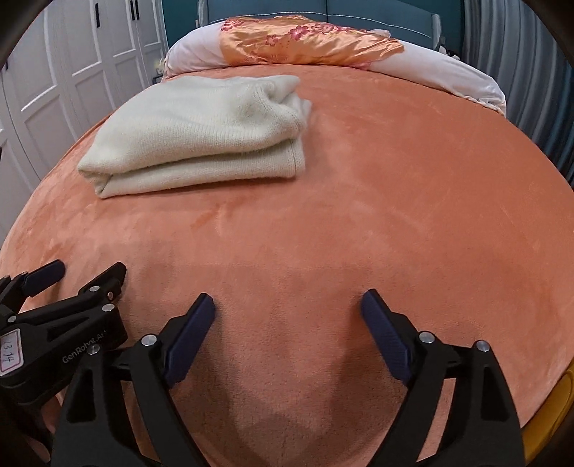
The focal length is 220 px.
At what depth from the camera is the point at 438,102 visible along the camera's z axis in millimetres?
410

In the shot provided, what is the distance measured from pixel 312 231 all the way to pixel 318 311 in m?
0.054

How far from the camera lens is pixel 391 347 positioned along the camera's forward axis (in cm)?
7.1

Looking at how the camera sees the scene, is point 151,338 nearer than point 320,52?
Yes

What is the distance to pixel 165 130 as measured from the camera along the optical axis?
160 mm

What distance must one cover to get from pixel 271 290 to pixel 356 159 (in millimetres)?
147

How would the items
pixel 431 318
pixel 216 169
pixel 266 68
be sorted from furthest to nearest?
1. pixel 266 68
2. pixel 216 169
3. pixel 431 318

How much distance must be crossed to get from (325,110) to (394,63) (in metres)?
0.655

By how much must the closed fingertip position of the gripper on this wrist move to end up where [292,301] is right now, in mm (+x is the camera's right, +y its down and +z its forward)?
(1, -1, -17)

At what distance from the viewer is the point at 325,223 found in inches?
5.73

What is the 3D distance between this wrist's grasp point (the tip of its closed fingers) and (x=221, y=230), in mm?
63

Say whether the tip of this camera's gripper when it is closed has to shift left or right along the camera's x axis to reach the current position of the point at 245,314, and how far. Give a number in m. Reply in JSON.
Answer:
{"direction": "left", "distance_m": 0.023}

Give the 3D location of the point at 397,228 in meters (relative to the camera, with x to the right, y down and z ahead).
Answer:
(0.076, -0.003, 0.140)

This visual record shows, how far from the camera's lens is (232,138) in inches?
6.40

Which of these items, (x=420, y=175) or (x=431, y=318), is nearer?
(x=431, y=318)

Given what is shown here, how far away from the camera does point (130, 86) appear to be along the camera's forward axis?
1014mm

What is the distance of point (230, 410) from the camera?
7.5 cm

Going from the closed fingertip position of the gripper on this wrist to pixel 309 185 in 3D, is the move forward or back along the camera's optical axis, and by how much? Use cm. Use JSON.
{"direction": "forward", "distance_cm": 4.2}

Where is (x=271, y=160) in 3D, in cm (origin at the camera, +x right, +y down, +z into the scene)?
(-1.3, -5.8, 16.9)

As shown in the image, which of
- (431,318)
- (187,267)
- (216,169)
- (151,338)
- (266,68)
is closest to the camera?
(151,338)

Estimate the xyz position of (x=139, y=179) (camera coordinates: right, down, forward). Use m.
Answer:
(-0.144, -0.052, 0.174)

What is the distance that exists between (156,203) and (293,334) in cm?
15.7

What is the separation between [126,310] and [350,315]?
13.6 cm

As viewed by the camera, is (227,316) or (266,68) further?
(266,68)

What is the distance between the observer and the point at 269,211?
0.155 m

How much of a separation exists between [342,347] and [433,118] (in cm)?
42.0

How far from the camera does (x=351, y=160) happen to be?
0.637ft
